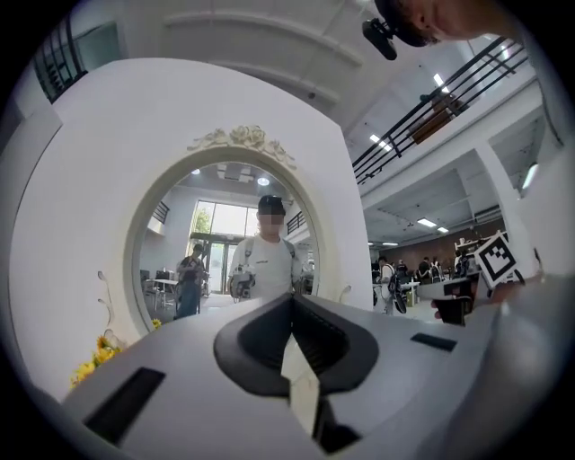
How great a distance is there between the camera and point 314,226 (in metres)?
0.36

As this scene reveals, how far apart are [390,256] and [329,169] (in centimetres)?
663.2

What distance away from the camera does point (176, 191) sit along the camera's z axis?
28.2 cm

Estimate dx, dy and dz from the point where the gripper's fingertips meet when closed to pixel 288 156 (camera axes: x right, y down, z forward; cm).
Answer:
(-0.9, -26.4, 25.7)

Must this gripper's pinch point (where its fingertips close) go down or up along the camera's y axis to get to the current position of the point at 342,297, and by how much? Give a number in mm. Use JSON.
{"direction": "down", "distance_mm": 125}

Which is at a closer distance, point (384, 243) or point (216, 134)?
point (216, 134)

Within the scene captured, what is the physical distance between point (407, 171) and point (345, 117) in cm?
282.1

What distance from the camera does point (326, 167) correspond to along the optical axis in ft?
1.59

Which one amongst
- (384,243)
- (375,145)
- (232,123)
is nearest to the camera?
(232,123)

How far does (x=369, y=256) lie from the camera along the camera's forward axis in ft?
1.51

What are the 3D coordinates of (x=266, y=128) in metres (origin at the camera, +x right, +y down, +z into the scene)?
(-0.081, -0.355, 0.414)

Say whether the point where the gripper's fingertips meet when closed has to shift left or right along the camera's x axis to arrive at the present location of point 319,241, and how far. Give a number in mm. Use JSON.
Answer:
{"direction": "right", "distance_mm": 71}

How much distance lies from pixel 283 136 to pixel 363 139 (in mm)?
5531

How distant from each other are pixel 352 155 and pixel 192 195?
560.3 centimetres

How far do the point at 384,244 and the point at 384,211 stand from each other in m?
2.77

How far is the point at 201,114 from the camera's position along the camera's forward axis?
0.32 meters

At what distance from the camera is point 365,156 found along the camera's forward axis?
2744 millimetres

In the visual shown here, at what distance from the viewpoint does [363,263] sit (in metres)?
0.43

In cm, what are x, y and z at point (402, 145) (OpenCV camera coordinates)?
(217.9, -162.4, 191.5)

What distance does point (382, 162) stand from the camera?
240.7 cm

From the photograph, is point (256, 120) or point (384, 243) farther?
point (384, 243)

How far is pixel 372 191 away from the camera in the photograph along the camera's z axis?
238.1 cm

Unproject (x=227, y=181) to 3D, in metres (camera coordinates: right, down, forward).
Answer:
(-0.167, -0.128, 0.340)

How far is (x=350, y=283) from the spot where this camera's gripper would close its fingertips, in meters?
0.35

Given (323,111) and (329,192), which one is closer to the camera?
(329,192)

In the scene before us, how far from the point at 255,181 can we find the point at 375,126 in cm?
564.3

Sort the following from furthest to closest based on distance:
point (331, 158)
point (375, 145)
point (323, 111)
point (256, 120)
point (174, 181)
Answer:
point (323, 111)
point (375, 145)
point (331, 158)
point (256, 120)
point (174, 181)
